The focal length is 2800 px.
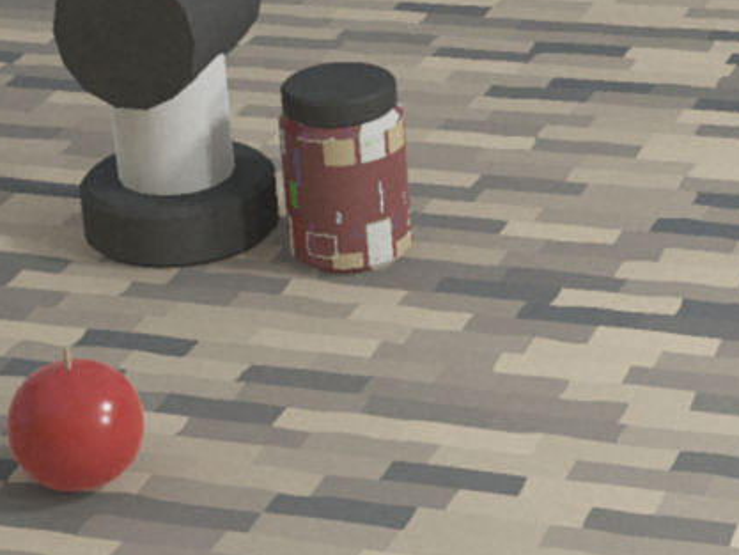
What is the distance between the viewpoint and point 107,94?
1.48 metres

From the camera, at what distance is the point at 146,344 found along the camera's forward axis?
1424 mm

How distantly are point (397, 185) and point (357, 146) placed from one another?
0.124 feet

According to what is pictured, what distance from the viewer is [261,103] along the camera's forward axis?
1.72 m

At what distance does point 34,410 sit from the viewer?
1.26 m

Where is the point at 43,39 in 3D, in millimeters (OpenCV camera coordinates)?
(-216, -158, 1854)

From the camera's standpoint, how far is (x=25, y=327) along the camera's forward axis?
57.20 inches

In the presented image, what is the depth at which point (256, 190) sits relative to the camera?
151.2 centimetres

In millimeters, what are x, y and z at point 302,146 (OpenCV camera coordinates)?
(-35, -68, 1454)

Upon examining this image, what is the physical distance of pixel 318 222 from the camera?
4.819ft

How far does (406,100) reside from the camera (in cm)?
170.7

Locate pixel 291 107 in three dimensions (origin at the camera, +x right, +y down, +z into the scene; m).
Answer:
(-0.041, -0.089, 1.454)

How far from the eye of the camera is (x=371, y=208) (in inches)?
57.65
